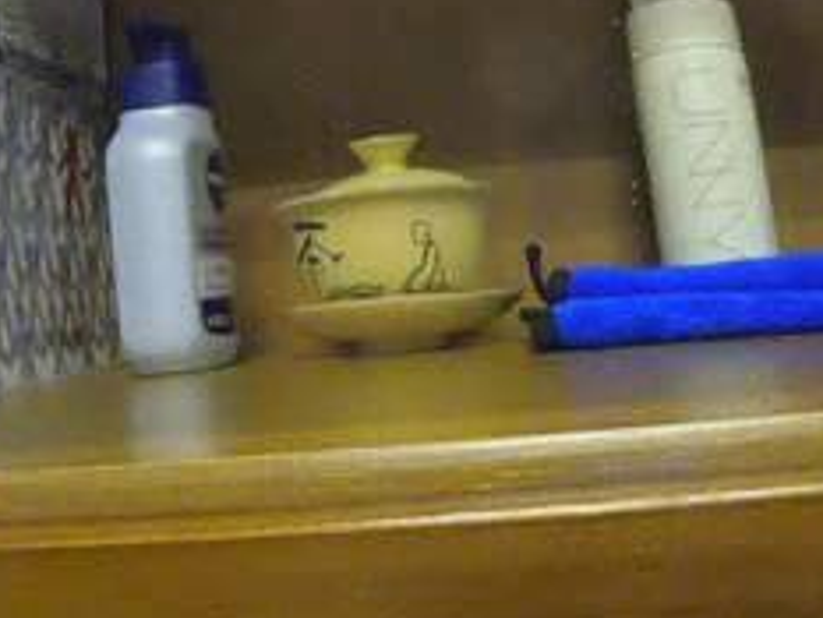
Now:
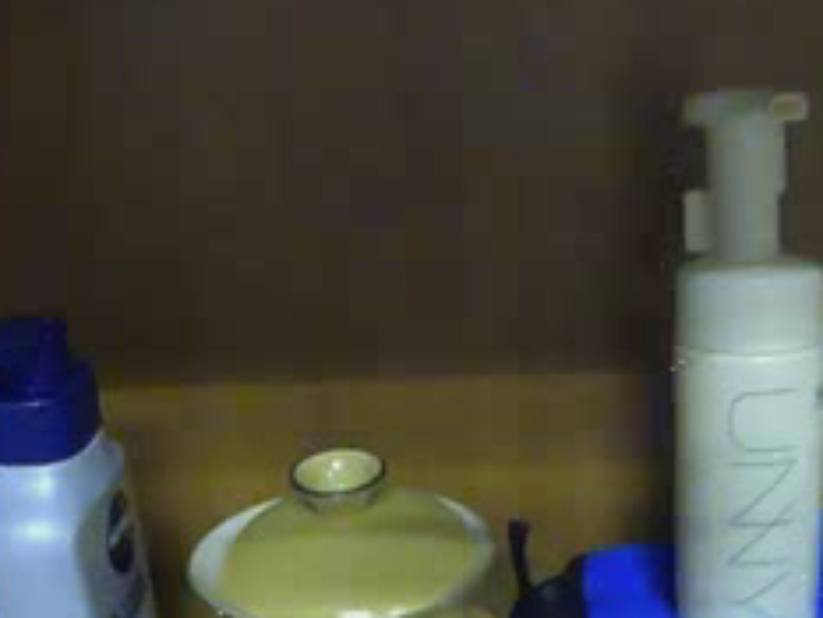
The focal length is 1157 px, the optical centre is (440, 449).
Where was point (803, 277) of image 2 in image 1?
[715, 2]
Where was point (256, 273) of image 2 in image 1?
[329, 93]
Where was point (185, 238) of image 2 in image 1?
[278, 69]
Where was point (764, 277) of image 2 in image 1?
[684, 0]
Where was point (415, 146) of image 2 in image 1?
out of view
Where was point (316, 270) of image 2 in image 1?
[374, 88]
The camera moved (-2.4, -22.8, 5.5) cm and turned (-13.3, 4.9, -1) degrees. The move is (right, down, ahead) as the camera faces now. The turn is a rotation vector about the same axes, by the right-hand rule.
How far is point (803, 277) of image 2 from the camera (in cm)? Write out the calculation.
In image 1: (715, 2)
Lens distortion: too large to triangulate
Depth ≈ 30.2 cm
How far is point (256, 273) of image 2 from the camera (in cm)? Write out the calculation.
In image 1: (329, 93)
Lens distortion: too large to triangulate
Depth ≈ 38.5 cm
